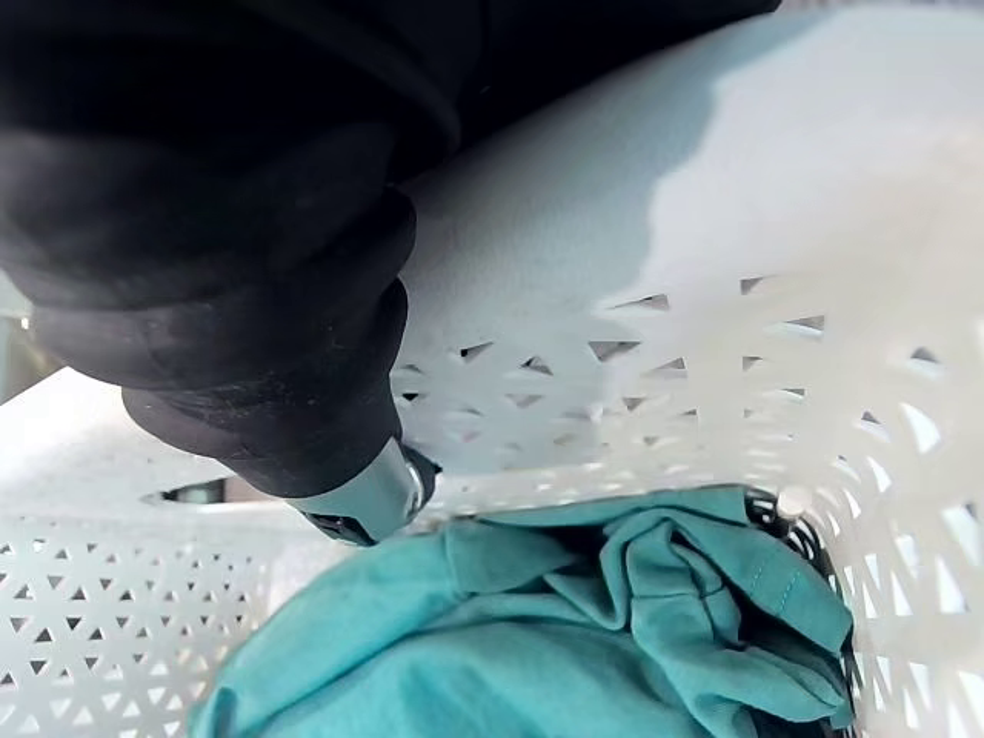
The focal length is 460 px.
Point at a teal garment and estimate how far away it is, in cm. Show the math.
Pixel: (538, 631)
Endpoints: (277, 611), (849, 611)
Size in the image = 849 - 277 = 572 px
Real size ≈ 21.3 cm
Depth = focal length * real size / size in the image = 460 * 21.3 / 572 = 17.1 cm
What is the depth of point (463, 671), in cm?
16.2
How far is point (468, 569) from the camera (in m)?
0.177
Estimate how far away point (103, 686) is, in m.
0.193
